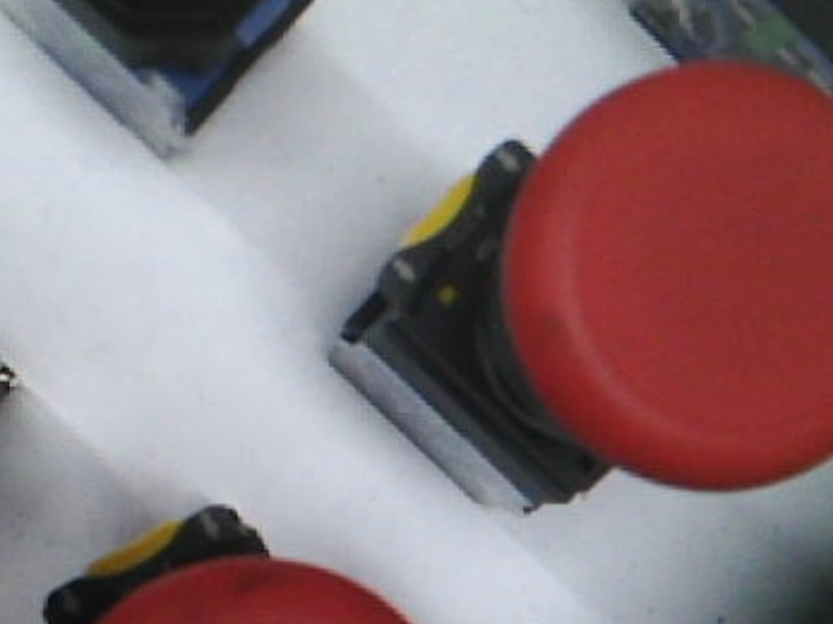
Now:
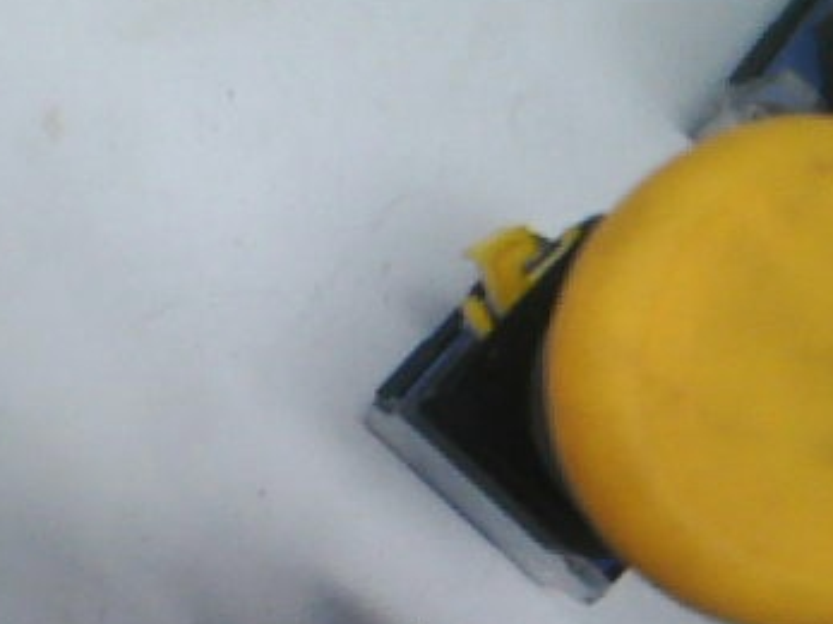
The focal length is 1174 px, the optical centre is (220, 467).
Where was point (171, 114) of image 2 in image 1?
out of view
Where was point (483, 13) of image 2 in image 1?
out of view
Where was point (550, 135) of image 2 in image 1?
out of view
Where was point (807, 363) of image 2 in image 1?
out of view
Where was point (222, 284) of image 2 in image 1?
out of view
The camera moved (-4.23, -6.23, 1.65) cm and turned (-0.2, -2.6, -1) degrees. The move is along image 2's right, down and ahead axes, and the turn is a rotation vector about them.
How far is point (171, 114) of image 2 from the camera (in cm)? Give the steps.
Same point in image 1: out of view, so can't triangulate
Depth by eye ≈ 15.8 cm
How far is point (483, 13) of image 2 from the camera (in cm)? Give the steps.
Same point in image 1: out of view, so can't triangulate
Depth by eye ≈ 16.0 cm
